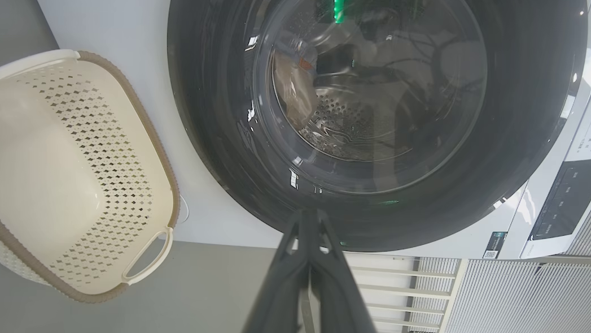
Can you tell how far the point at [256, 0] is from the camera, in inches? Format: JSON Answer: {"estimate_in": 12.0}
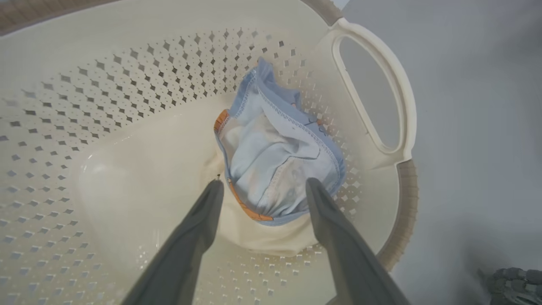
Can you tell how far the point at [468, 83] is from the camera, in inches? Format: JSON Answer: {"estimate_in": 14.7}
